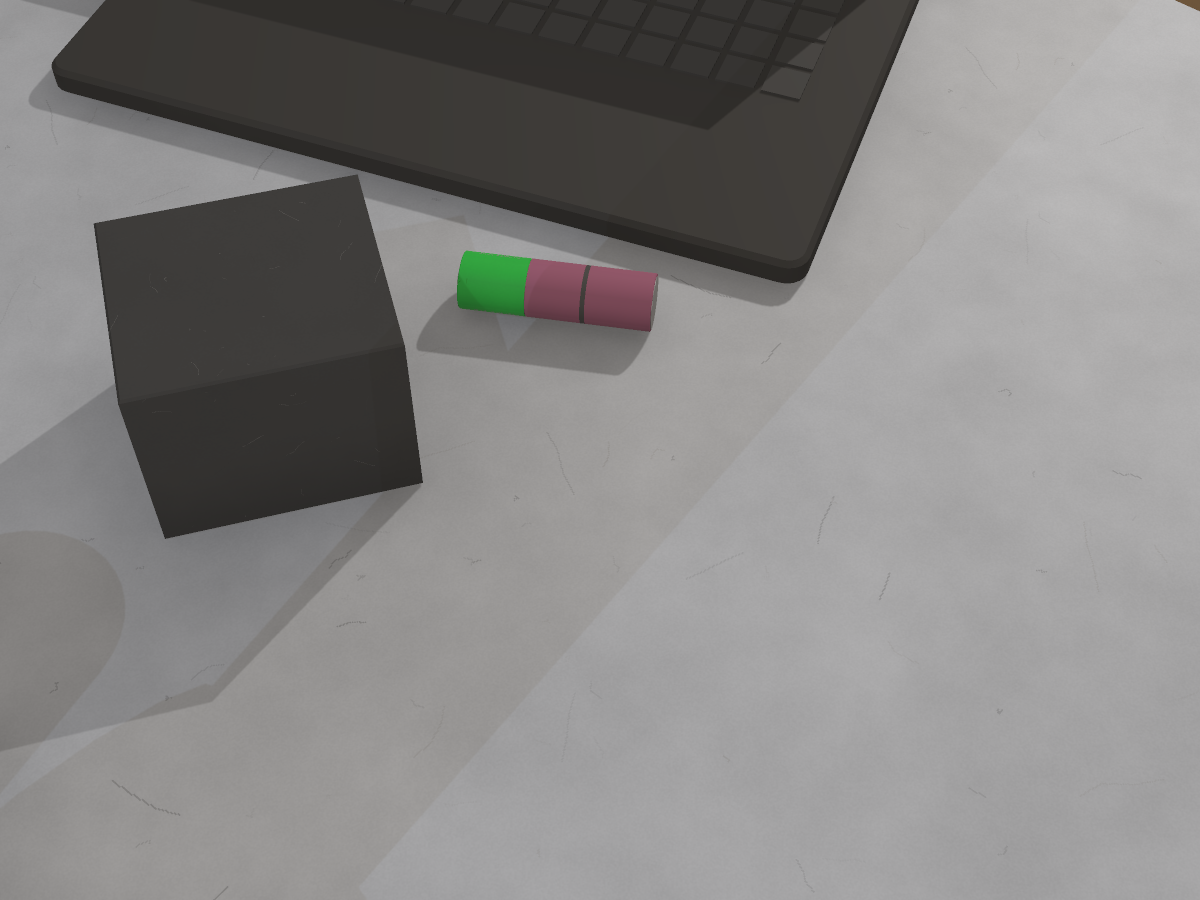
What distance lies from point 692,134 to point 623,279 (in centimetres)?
9.0

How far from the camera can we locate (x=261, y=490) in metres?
0.551

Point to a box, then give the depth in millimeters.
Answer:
[257,355], 512 millimeters

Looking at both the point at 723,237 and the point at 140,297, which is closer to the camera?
the point at 140,297

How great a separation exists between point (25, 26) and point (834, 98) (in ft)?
1.116

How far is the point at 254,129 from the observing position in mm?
666

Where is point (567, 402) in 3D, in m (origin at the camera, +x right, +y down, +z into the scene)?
(-0.011, -0.017, 0.594)

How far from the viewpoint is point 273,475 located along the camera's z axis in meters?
0.547

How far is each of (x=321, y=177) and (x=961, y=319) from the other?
250 millimetres

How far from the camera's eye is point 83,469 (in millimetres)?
575

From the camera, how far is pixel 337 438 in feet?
1.775

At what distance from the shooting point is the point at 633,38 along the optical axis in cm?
69.6

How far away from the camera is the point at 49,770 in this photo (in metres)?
0.506

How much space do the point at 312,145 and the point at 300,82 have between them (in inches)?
1.34

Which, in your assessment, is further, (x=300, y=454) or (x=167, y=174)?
(x=167, y=174)

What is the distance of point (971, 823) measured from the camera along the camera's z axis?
1.631ft

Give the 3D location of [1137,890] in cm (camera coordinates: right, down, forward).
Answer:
(15.3, 12.5, 48.5)

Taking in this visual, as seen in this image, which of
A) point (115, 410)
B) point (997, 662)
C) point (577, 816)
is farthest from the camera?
point (115, 410)
